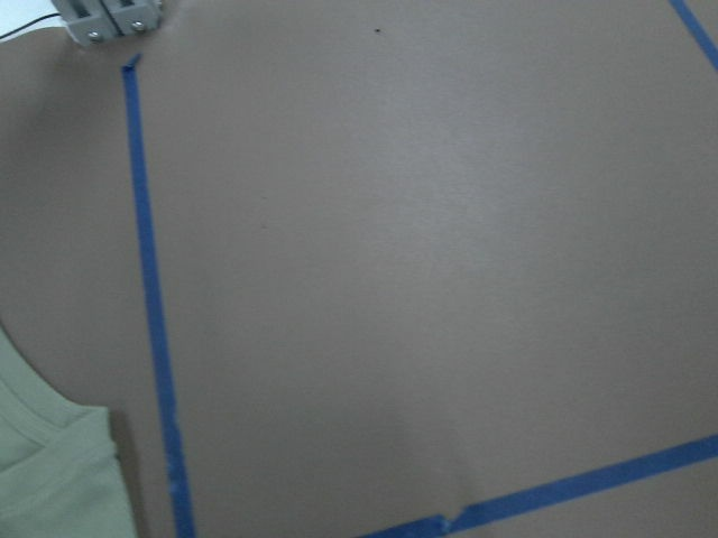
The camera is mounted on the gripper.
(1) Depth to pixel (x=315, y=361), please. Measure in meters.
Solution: About 0.289 meters
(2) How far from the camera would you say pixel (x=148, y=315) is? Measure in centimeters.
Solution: About 30.7 centimeters
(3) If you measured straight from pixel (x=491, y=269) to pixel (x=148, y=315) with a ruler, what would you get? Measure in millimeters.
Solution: About 204 millimeters
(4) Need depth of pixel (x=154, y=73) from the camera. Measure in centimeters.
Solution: About 38.3 centimeters
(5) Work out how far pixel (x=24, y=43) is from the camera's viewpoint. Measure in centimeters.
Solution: About 40.5 centimeters
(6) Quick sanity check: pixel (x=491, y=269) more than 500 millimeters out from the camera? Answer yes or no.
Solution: No
